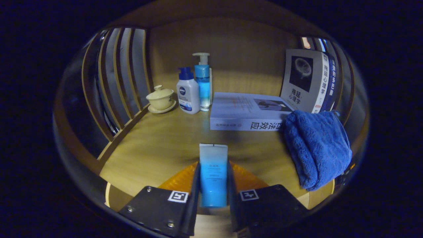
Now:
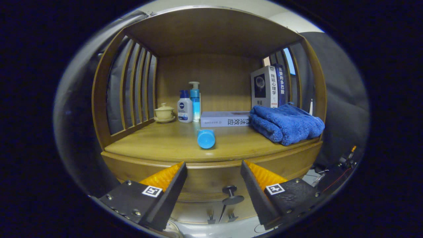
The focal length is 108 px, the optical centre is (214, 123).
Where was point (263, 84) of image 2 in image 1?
[309, 73]
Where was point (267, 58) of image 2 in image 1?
[306, 37]
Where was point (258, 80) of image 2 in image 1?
[300, 63]
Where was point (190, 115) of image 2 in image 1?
[195, 104]
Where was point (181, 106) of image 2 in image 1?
[182, 92]
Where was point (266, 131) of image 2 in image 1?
[301, 166]
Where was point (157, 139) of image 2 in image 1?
[147, 161]
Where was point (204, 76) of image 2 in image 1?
[217, 44]
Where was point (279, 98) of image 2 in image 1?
[325, 99]
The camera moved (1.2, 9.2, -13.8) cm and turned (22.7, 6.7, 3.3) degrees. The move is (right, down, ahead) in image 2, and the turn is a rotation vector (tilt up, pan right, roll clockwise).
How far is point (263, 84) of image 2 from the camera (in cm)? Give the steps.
Same point in image 1: (309, 73)
Lens distortion: too large to triangulate
Estimated depth ≈ 36.7 cm
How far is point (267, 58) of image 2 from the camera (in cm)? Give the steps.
Same point in image 1: (306, 37)
Lens distortion: too large to triangulate
Estimated depth ≈ 40.4 cm
